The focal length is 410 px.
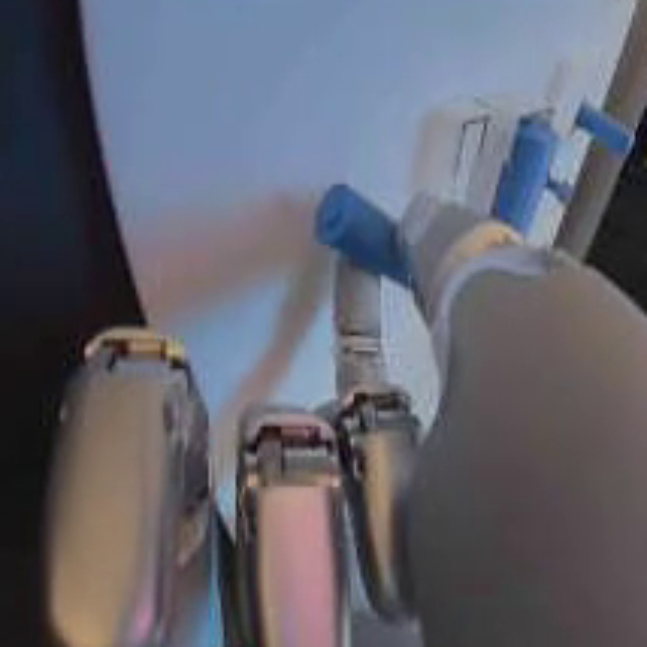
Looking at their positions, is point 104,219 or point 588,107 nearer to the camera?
point 104,219

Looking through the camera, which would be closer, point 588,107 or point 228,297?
point 228,297

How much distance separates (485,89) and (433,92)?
0.037 metres

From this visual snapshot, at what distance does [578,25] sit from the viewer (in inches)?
7.20

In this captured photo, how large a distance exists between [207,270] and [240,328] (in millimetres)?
22

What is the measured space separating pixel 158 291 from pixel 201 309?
0.048ft

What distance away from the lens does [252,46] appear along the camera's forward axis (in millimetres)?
88

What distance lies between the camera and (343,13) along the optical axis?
9.8 cm

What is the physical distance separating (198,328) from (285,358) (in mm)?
41

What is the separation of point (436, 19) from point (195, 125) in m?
0.083

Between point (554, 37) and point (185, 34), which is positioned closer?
point (185, 34)

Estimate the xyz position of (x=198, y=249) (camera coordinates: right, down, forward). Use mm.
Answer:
(-32, -15, 104)

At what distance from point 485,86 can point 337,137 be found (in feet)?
0.265

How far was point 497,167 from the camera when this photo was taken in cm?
16.1

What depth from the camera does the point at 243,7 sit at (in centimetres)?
8.2

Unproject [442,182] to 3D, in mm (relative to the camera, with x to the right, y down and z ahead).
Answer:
(45, -45, 152)

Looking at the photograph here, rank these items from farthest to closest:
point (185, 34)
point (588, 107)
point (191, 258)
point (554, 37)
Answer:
1. point (588, 107)
2. point (554, 37)
3. point (191, 258)
4. point (185, 34)

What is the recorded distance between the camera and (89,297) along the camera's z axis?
90mm

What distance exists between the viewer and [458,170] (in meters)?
0.146

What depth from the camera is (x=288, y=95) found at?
10.1 centimetres

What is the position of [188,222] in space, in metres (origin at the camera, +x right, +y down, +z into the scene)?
(-0.033, -0.020, 0.099)

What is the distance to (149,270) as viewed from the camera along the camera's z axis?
0.097 m

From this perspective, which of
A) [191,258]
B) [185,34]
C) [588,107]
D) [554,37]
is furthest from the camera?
[588,107]
